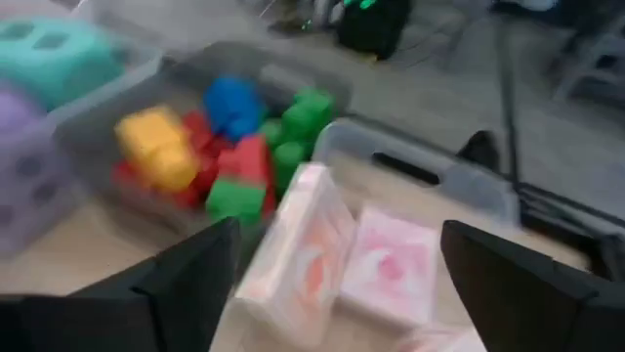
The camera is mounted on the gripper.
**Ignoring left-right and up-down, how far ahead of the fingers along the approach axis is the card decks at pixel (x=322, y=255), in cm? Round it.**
Looks like 8 centimeters.

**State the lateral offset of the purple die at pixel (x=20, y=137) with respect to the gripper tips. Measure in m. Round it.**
Looks like 0.18 meters to the left.

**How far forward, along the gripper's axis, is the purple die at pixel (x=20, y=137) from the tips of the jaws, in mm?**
I'd say 83 millimeters.

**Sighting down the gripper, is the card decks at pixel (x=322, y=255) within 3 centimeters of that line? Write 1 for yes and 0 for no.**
0

